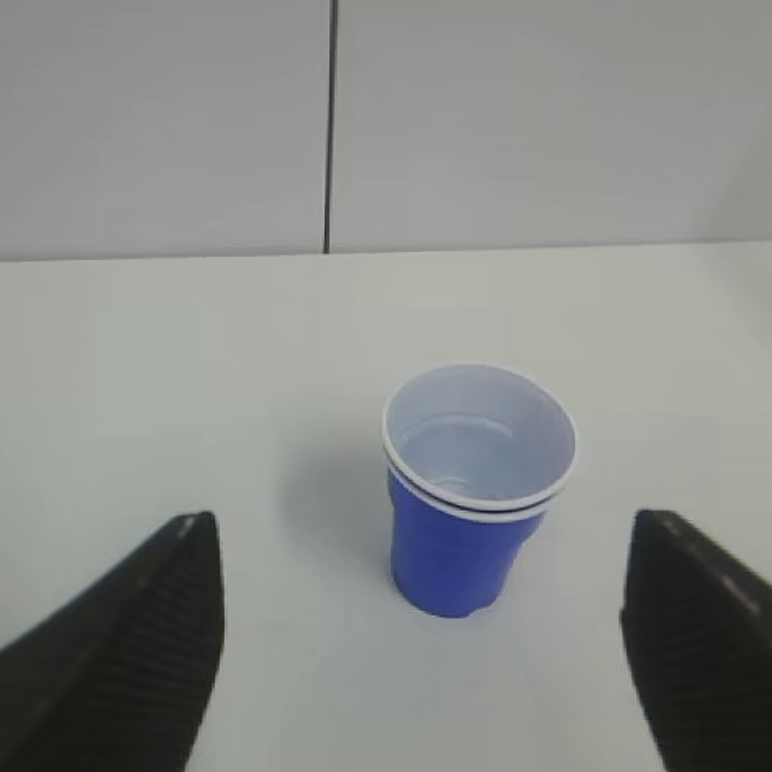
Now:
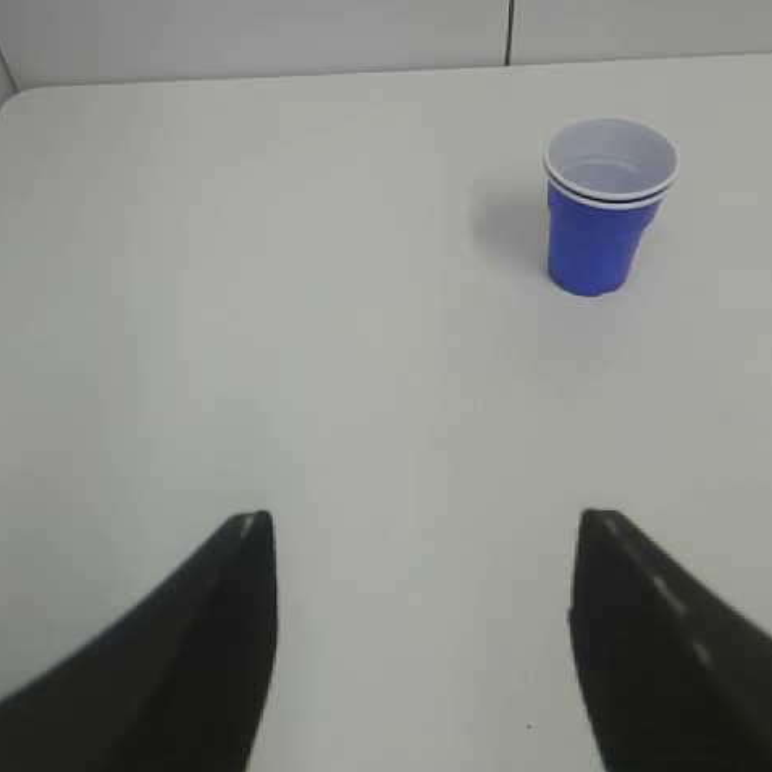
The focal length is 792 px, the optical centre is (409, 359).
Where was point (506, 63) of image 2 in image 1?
[324, 250]
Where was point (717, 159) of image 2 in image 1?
[595, 384]
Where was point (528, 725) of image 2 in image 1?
out of view
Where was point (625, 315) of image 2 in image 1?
[508, 650]
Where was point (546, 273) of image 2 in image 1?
[390, 577]
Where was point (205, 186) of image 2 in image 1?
out of view
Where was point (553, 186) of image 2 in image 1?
[398, 480]
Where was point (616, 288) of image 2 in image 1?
[489, 599]
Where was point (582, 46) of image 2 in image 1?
[417, 231]
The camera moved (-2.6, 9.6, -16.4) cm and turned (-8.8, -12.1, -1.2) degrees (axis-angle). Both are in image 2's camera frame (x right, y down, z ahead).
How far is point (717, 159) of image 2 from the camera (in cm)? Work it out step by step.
In image 1: (595, 384)
Lens distortion: small
With the camera's turn undone = (595, 384) rotated by (8.8, 12.1, 1.2) degrees = (787, 265)
Shift in y = 265 - 159 = 106 px
Pixels from centre = 265 - 359 = -94 px
Depth = (focal length * move down - pixels from centre * move ahead) / shift = (792 * 9.6 - (-94) * (-16.4)) / 106 = (7603.2 - 1541.6) / 106 = 6061.6 / 106 = 57.2 cm
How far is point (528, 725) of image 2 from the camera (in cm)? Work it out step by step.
In image 1: out of view, so can't triangulate
Depth by eye ≈ 33.6 cm
